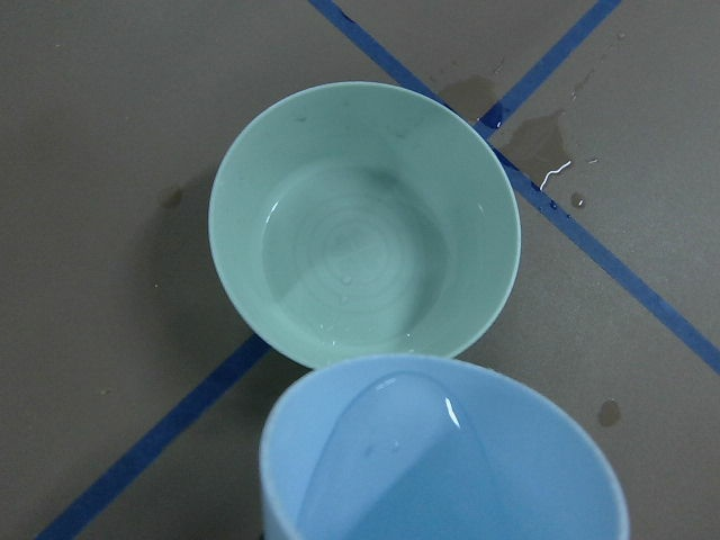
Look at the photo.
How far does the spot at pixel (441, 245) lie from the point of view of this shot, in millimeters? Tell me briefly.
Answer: The distance from the camera to the spot at pixel (441, 245) is 239 mm.
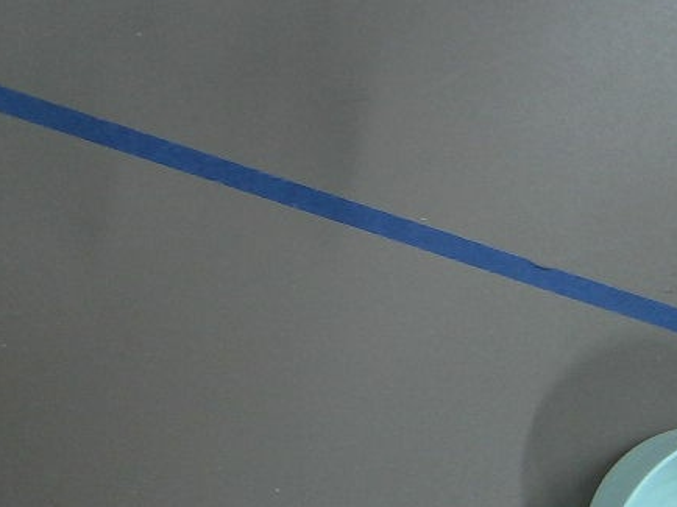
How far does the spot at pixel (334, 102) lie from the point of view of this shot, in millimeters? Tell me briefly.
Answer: The distance from the camera to the spot at pixel (334, 102) is 301 mm.
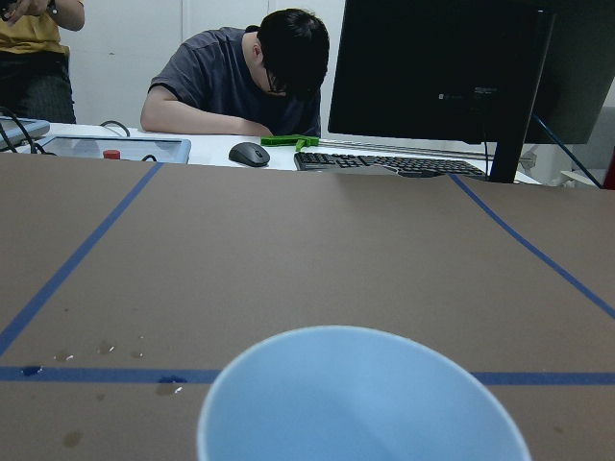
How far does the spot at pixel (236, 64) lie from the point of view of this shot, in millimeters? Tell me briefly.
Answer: The distance from the camera to the spot at pixel (236, 64) is 1247 mm.
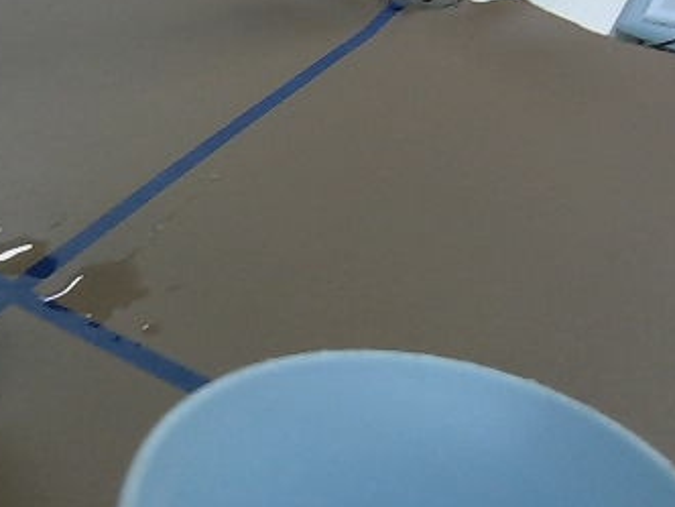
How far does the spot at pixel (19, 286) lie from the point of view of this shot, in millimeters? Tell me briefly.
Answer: The distance from the camera to the spot at pixel (19, 286) is 385 mm.
